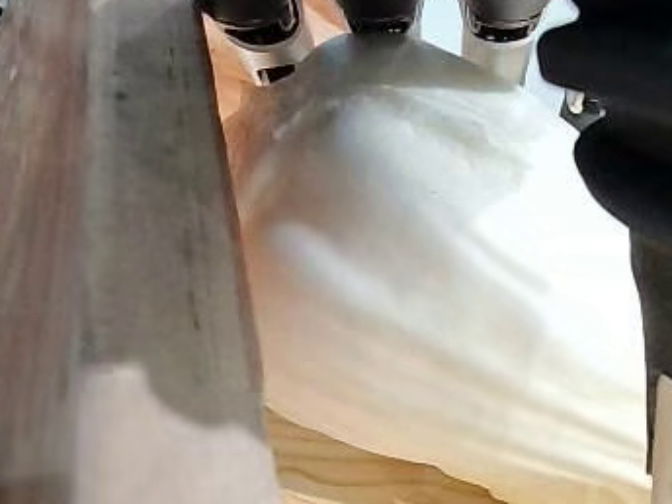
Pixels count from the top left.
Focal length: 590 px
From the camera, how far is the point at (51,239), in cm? 10.1
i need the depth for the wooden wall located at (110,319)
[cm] 7.8
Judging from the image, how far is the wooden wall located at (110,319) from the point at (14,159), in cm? 6.5
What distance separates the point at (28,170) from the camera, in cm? 12.0
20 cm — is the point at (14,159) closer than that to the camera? yes
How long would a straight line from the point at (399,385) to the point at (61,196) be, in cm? 6.5
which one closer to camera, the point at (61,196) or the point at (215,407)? point at (215,407)
